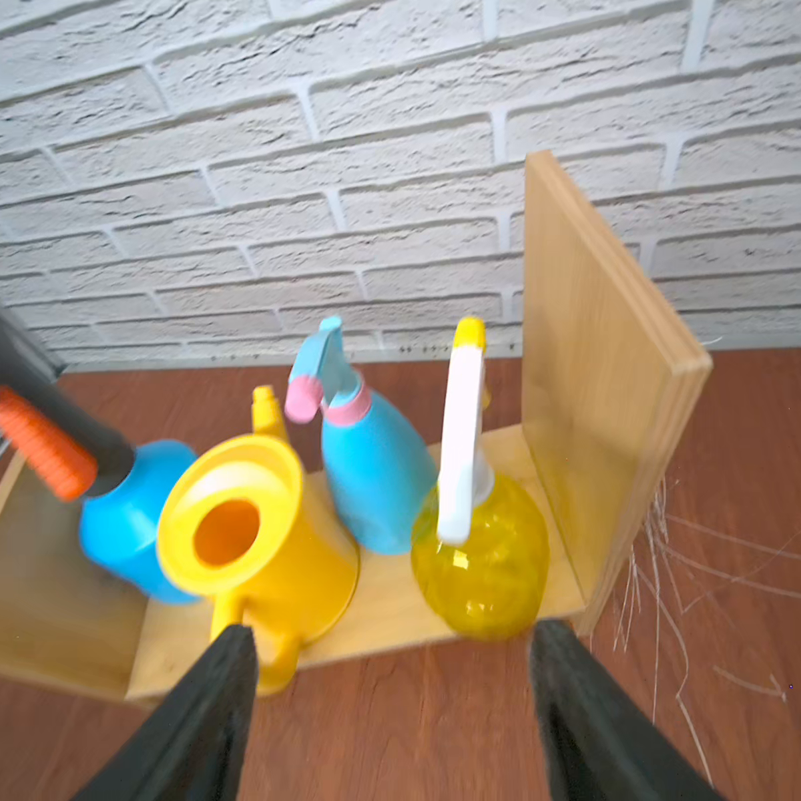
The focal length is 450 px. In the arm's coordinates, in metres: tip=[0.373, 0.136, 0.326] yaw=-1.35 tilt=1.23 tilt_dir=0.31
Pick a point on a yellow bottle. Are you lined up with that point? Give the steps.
Yellow bottle: pixel (496, 521)
Spot straight below the gripper: (508, 788)
Error right in the image ≈ 0.022 m (as if seen from straight overhead; perspective puts the point's pixel left of the landing spot)
Error up in the image ≈ 0.101 m
Image right, in the arm's axes = (cos(yaw), sin(yaw)) = (cos(-1.35), sin(-1.35)) = (0.219, -0.976)
Image up, in the arm's axes = (-sin(yaw), cos(yaw)) = (0.976, 0.219)
Move = error right × image right + error up × image up = 0.022 × (0.219, -0.976) + 0.101 × (0.976, 0.219) = (0.103, 0.001) m
New position = tip + move = (0.373, 0.136) + (0.103, 0.001) = (0.476, 0.137) m
Distance to move = √(0.103² + 0.001²) = 0.103 m
Lined up (within 0.02 m)? 0.103 ≥ 0.02, so no
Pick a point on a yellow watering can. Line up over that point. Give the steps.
Yellow watering can: pixel (256, 546)
Spot straight below the gripper: (508, 788)
Error right in the image ≈ -0.118 m
Error up in the image ≈ 0.091 m
Image right, in the arm's axes = (cos(yaw), sin(yaw)) = (cos(-1.35), sin(-1.35)) = (0.219, -0.976)
Image up, in the arm's axes = (-sin(yaw), cos(yaw)) = (0.976, 0.219)
Move = error right × image right + error up × image up = -0.118 × (0.219, -0.976) + 0.091 × (0.976, 0.219) = (0.063, 0.135) m
New position = tip + move = (0.373, 0.136) + (0.063, 0.135) = (0.436, 0.271) m
Distance to move = √(0.063² + 0.135²) = 0.149 m
Lined up to begin with (within 0.02 m)? 0.149 ≥ 0.02, so no
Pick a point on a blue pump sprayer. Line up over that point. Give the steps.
Blue pump sprayer: pixel (381, 471)
Spot straight below the gripper: (508, 788)
Error right in the image ≈ -0.050 m
Error up in the image ≈ 0.143 m
Image right, in the arm's axes = (cos(yaw), sin(yaw)) = (cos(-1.35), sin(-1.35)) = (0.219, -0.976)
Image up, in the arm's axes = (-sin(yaw), cos(yaw)) = (0.976, 0.219)
Move = error right × image right + error up × image up = -0.050 × (0.219, -0.976) + 0.143 × (0.976, 0.219) = (0.129, 0.080) m
New position = tip + move = (0.373, 0.136) + (0.129, 0.080) = (0.502, 0.216) m
Distance to move = √(0.129² + 0.080²) = 0.152 m
Lined up to begin with (within 0.02 m)? 0.152 ≥ 0.02, so no
